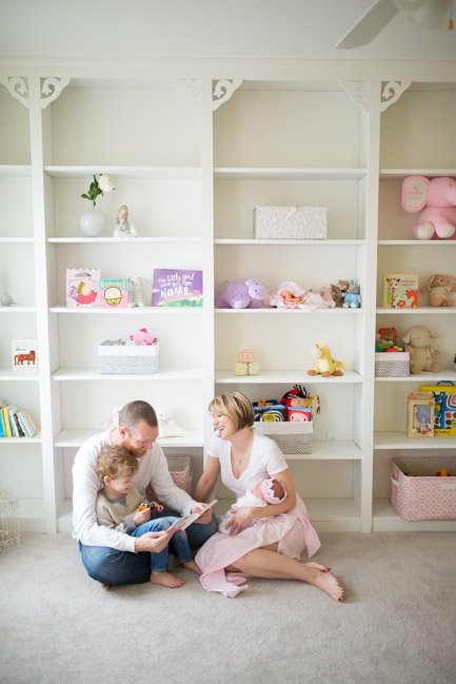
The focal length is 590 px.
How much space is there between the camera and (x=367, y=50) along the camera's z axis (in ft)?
9.53

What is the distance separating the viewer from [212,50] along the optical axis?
2918 millimetres

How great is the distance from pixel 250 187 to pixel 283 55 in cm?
72

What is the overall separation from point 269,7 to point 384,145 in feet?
4.05

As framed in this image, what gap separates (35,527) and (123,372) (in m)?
1.00

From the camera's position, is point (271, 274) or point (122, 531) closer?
point (122, 531)

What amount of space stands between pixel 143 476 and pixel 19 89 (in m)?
2.09

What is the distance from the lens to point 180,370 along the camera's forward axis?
11.3 feet

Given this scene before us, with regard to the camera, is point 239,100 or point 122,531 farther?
point 239,100

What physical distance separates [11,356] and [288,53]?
229cm

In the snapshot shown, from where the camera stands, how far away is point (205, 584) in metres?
2.70

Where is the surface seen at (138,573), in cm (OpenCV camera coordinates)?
(-41, 106, 271)

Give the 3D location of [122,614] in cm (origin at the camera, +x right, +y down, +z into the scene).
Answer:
(-45, 116, 250)

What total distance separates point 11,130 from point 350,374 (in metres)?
2.40

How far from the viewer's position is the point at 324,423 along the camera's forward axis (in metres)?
3.60

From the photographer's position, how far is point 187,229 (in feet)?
11.3

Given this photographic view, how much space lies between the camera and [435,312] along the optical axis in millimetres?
3242

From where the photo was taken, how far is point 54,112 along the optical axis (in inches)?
132

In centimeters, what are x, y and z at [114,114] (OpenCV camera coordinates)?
(-65, -130, 337)

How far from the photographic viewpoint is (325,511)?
11.2 feet
